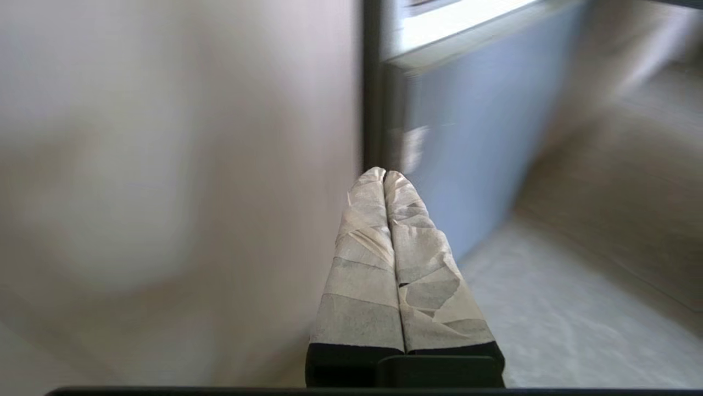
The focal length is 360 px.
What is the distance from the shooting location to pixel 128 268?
469 mm

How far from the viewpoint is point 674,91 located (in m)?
1.927

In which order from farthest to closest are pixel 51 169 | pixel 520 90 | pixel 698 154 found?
pixel 698 154 > pixel 520 90 > pixel 51 169

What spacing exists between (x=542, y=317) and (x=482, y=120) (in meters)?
0.698

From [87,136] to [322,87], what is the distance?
29.4 centimetres

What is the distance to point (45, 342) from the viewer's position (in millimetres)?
448

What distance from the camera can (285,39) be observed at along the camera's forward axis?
0.438 metres

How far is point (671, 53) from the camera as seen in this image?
214.9 centimetres

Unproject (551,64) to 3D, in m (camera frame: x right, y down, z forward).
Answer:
(0.470, -0.315, 0.823)

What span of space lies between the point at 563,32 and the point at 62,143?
91.3 cm

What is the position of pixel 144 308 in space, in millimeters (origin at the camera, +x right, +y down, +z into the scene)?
(-296, 157, 524)

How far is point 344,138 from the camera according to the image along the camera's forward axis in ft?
2.018

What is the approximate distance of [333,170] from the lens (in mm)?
641

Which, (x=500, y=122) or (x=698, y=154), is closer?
(x=500, y=122)

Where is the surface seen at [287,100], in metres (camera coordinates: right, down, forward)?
(-0.082, -0.136, 0.491)

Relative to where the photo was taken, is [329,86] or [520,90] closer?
[329,86]

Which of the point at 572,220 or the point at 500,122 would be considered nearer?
the point at 500,122

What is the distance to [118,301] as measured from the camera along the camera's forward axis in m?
0.486

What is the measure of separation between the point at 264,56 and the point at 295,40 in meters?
0.046

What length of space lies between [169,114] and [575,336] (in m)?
1.182

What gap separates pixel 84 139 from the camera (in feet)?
1.164

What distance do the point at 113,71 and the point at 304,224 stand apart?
0.398 meters

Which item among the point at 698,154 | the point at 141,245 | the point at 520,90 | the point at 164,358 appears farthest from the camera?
the point at 698,154
